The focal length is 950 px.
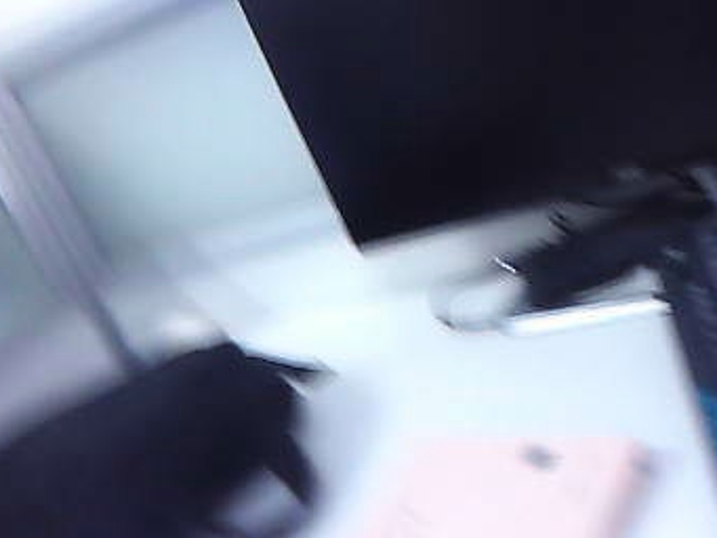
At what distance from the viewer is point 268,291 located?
1086 millimetres

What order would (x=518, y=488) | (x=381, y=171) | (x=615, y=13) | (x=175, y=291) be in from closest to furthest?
(x=518, y=488), (x=615, y=13), (x=381, y=171), (x=175, y=291)

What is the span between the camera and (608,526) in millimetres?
498

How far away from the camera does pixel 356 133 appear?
31.98 inches

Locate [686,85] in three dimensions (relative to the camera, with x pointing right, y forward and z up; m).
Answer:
(0.231, 0.653, 0.129)

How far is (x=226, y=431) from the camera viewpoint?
689mm

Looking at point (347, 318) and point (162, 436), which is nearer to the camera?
point (162, 436)

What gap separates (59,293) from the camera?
1.204 meters

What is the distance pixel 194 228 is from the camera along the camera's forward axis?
1.120 m

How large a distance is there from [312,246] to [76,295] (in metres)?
0.349

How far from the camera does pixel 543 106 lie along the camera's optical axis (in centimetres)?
71.4

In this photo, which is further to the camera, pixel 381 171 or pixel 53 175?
pixel 53 175

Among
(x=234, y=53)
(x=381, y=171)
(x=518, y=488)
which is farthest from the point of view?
(x=234, y=53)

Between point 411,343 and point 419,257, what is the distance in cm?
13.1

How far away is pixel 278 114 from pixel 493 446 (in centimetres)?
50.7

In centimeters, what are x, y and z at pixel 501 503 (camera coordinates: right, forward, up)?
(8.0, 54.2, -13.1)

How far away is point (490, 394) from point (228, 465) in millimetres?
194

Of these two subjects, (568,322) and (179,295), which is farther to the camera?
(179,295)

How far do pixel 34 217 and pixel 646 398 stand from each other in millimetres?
817

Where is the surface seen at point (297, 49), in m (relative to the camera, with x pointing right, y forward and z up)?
(-0.052, 0.800, 0.185)

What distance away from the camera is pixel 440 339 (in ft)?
2.760

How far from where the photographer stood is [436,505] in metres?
0.569

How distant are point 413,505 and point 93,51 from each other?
2.266 ft
